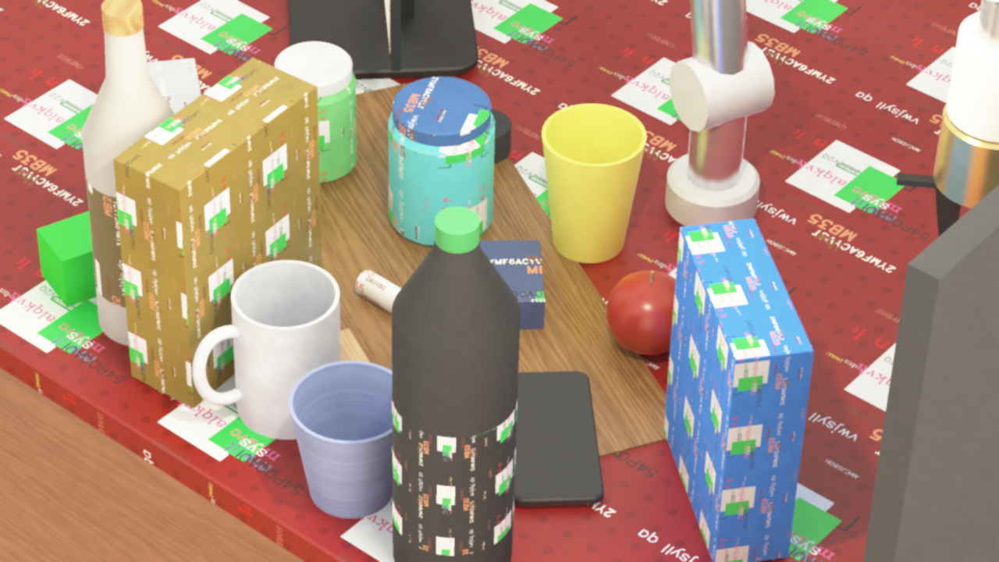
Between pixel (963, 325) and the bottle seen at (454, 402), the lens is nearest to pixel (963, 325).
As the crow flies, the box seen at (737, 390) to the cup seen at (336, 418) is 0.33 meters.
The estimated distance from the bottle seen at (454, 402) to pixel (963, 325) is 0.46 meters.
